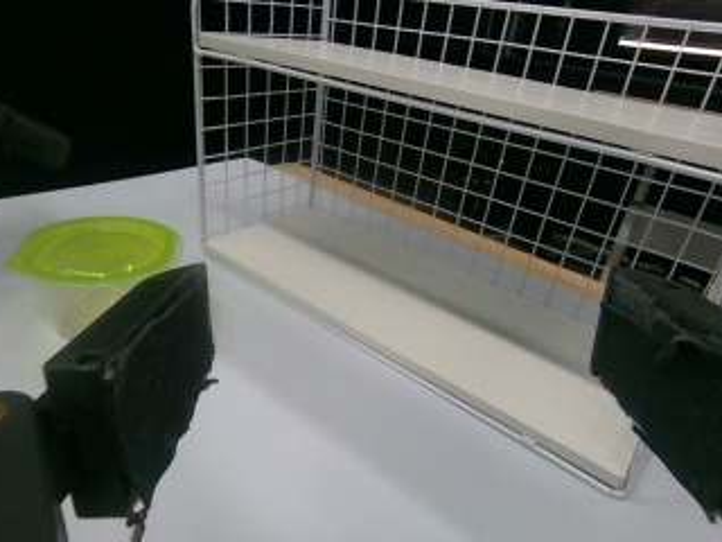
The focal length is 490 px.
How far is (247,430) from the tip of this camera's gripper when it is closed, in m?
0.220

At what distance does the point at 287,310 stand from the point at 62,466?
0.354m

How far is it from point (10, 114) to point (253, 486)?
318 millimetres

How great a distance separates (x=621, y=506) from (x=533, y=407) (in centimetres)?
7.2

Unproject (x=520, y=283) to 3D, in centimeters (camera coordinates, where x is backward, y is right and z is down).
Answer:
(-49.3, 15.9, 1.2)

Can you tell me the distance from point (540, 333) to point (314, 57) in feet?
0.909

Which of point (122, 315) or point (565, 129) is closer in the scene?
point (122, 315)

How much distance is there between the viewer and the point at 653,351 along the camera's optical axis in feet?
0.267

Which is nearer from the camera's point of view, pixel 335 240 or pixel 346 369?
pixel 346 369

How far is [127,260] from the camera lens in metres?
0.334

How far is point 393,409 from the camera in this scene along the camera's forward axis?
329 millimetres

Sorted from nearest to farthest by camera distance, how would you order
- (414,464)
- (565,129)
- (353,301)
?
(565,129), (414,464), (353,301)

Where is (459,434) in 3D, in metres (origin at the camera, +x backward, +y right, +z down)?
(-0.317, 0.063, 0.106)

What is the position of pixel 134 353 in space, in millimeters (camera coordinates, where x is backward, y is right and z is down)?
(-68, -32, 11)

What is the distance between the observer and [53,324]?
357 millimetres

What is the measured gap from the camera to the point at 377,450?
0.298 meters

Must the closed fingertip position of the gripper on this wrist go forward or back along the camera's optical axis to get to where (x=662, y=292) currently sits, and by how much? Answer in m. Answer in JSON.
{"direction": "back", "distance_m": 0.028}

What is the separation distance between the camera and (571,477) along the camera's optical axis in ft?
0.976

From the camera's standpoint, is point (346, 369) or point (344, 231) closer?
point (346, 369)

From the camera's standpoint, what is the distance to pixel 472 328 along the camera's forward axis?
40.3cm

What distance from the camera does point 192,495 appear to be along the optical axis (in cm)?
25.5

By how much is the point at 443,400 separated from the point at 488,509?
0.084 meters

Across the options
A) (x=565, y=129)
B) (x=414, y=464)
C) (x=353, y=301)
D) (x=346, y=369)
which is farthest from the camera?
(x=353, y=301)

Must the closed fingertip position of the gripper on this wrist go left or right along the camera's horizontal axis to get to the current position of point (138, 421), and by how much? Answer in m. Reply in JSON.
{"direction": "left", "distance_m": 0.039}

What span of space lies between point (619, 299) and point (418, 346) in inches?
11.30

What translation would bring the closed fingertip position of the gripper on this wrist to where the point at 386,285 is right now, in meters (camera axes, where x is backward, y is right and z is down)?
(-0.336, 0.016, 0.007)

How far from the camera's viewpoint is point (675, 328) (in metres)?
0.077
